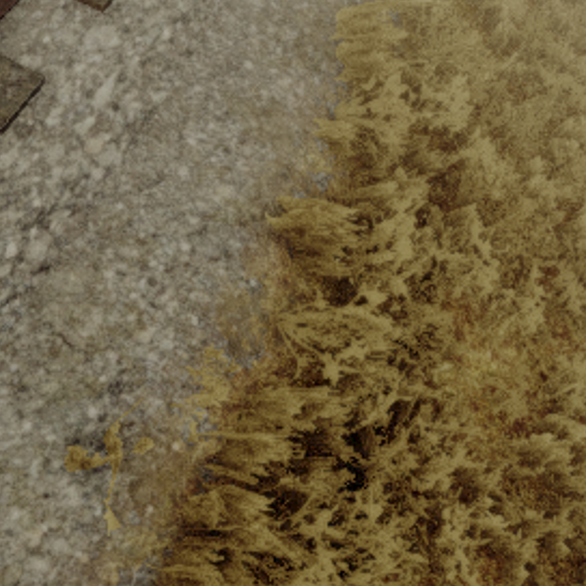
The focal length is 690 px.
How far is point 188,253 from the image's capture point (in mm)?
4134

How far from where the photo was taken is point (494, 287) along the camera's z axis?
477 centimetres

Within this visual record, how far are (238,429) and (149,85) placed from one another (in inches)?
85.4

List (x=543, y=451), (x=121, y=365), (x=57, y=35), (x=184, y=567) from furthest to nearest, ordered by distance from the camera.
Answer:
(x=543, y=451) > (x=57, y=35) > (x=121, y=365) > (x=184, y=567)

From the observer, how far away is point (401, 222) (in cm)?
462

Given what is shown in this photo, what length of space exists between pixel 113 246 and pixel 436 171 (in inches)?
107

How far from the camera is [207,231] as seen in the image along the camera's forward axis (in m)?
4.22

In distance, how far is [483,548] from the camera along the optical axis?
4.52 m

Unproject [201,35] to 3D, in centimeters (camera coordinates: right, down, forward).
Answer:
(-62, -179, 470)

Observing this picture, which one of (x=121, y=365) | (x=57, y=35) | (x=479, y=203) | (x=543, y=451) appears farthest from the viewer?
(x=479, y=203)

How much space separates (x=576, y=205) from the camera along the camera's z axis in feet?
19.0

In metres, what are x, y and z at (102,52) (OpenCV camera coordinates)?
(-1.15, -1.50, 4.29)

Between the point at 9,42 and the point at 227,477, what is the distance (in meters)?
2.79

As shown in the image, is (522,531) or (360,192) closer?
(522,531)

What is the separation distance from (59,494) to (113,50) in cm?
252

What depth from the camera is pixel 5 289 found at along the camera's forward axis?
3.77 metres

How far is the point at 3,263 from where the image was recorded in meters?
3.78

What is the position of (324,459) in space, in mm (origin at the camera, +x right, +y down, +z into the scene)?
(212, 925, 4205)

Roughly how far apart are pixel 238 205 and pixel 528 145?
3.02 meters

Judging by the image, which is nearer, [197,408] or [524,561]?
[197,408]

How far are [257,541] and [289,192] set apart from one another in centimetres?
204

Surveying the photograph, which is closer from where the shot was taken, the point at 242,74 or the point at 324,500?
the point at 324,500

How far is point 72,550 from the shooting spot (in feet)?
11.5
